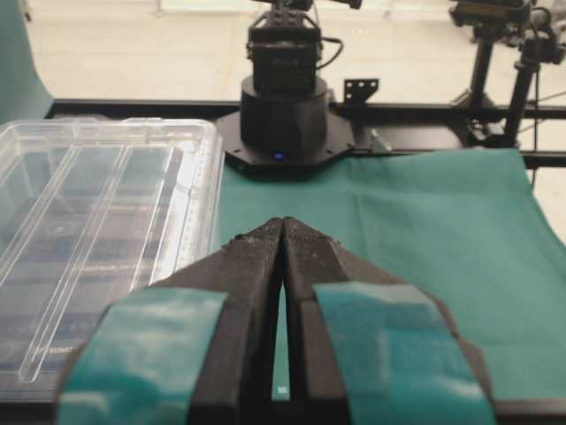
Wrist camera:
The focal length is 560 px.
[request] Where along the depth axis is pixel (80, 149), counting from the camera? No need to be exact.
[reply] Approximately 50 centimetres.
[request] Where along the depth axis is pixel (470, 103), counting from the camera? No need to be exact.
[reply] Approximately 85 centimetres.
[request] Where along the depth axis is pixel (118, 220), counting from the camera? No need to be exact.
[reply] Approximately 47 centimetres.
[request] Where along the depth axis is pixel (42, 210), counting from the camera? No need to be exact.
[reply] Approximately 48 centimetres.
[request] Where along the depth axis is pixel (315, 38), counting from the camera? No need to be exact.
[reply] Approximately 68 centimetres.
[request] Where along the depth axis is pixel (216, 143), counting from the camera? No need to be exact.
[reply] Approximately 49 centimetres.
